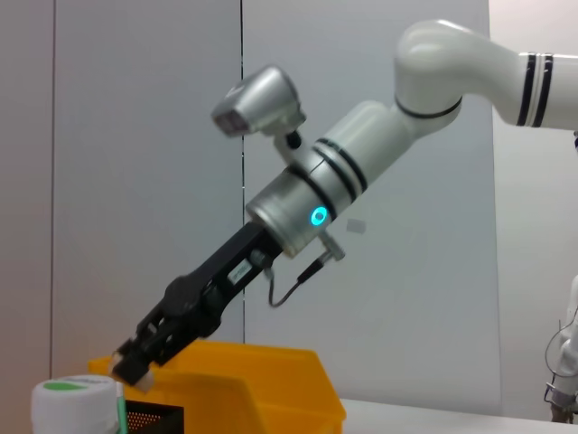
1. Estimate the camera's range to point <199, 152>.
about 0.824m
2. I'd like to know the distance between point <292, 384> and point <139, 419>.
about 0.191m
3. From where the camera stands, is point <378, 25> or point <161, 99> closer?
point <161, 99>
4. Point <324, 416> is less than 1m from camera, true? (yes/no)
yes
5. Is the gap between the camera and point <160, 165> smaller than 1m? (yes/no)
yes
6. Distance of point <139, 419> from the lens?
about 0.437m
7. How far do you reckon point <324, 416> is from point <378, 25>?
about 0.600m
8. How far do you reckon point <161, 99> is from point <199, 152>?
about 0.106m
